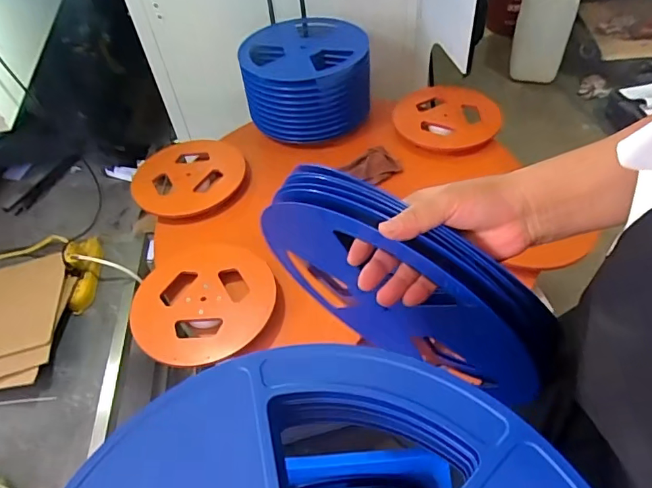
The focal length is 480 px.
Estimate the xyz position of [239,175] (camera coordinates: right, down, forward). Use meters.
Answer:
(-0.211, -0.168, 1.174)

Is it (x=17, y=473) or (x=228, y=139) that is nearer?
(x=17, y=473)

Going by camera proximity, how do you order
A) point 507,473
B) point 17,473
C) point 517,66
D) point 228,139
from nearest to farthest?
1. point 507,473
2. point 17,473
3. point 228,139
4. point 517,66

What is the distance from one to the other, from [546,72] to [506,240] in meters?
2.142

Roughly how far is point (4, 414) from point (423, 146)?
105.2cm

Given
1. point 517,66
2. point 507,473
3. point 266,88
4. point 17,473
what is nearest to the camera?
point 507,473

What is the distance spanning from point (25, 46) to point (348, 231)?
1049mm

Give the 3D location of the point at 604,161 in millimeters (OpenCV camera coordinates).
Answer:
(207, -62, 359)

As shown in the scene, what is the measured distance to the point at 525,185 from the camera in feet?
1.176

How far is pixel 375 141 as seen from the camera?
1256 mm

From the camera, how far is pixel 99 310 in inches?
40.41

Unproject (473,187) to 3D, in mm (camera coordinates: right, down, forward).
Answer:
(109, -42, 355)

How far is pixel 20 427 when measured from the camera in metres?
0.875

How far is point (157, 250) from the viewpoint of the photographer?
3.404ft

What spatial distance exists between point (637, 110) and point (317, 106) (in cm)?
137.4

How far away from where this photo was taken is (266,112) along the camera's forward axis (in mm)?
1216

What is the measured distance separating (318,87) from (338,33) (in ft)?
0.761

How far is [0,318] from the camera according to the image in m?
0.999

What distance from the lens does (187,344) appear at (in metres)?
0.856

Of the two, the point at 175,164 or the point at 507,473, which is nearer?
the point at 507,473

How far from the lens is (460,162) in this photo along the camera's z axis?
1.218 meters

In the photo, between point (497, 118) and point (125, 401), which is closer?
point (125, 401)

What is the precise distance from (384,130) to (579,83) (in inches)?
53.77
